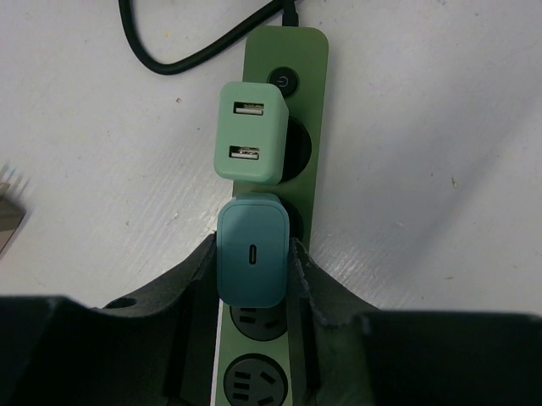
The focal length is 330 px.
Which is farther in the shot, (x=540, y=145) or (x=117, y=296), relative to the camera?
(x=117, y=296)

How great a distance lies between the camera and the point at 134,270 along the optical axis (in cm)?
22.2

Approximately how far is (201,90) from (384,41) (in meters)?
0.12

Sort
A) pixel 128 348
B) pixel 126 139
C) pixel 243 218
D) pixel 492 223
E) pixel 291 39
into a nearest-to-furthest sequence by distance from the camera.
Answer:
1. pixel 128 348
2. pixel 243 218
3. pixel 291 39
4. pixel 492 223
5. pixel 126 139

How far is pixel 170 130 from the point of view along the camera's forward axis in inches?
8.48

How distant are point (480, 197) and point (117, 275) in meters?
0.24

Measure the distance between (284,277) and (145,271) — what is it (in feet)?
0.43

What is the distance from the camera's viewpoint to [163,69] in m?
0.21

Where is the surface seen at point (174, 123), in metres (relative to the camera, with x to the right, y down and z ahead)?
(-0.062, -0.053, 0.215)

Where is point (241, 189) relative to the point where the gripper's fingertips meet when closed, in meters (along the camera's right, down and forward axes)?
(-0.009, -0.026, 0.032)

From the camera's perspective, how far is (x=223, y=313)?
0.614 ft

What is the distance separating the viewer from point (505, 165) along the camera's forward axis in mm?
196

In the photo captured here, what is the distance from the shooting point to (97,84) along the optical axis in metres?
0.22

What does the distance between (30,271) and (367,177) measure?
9.36 inches

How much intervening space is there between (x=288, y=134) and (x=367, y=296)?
0.366ft

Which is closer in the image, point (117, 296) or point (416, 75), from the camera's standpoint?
point (416, 75)

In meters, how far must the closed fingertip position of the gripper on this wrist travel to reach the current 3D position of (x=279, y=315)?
0.06

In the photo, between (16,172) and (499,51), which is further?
(16,172)

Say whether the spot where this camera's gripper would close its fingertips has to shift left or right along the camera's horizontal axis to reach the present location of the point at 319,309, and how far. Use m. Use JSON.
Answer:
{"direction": "right", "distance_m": 0.017}

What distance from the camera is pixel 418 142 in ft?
0.66

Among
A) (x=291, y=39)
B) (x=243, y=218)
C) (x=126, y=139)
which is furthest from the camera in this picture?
(x=126, y=139)

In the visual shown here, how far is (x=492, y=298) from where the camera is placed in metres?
0.20

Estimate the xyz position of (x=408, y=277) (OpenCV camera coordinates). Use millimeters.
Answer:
(86, 45, 204)

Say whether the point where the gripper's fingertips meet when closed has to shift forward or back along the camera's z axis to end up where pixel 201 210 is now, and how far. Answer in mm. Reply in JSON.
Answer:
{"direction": "forward", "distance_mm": 66}

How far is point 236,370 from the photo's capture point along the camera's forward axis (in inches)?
7.30

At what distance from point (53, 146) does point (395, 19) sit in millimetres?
237

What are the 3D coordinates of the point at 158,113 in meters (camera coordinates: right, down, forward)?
(-0.072, -0.060, 0.216)
